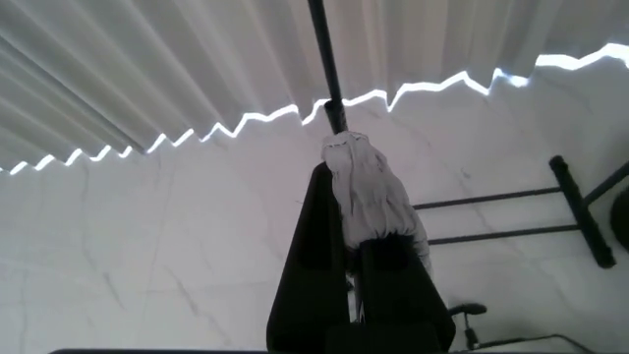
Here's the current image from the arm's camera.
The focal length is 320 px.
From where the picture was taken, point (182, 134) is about 167.6 cm away.
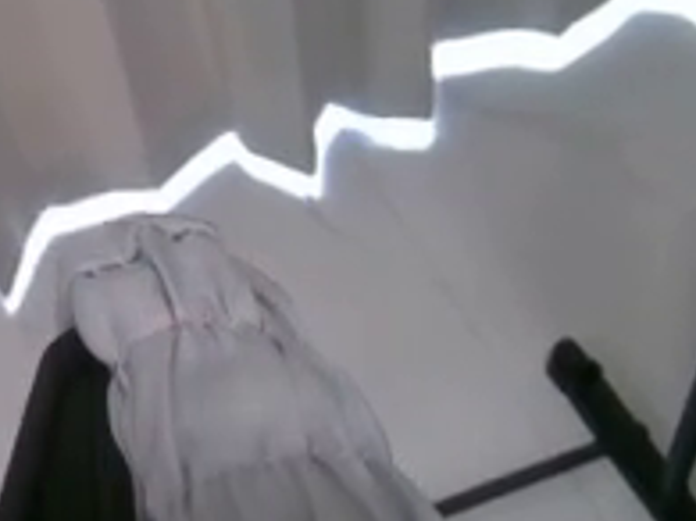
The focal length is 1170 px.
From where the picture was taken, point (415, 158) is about 163.3 cm away.
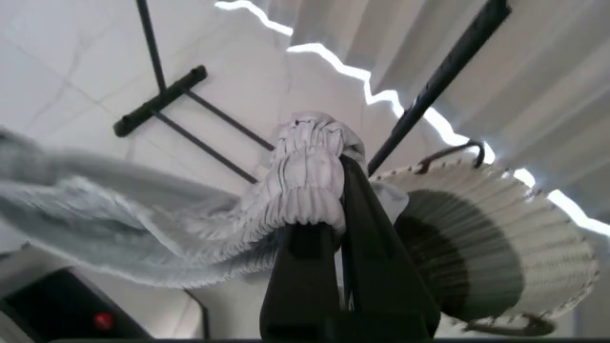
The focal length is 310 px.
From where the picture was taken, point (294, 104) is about 124.6 cm away.
